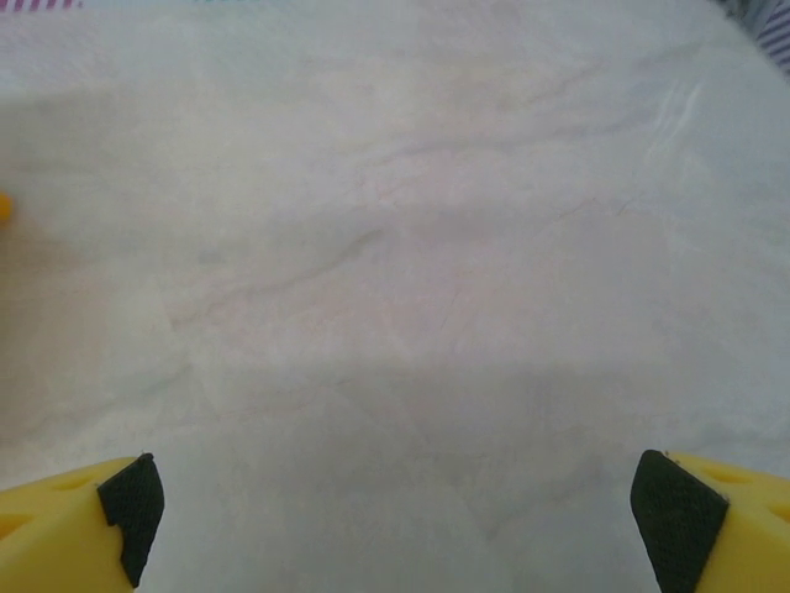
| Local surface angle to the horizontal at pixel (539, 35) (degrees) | 0 |
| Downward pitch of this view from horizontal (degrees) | 55 |
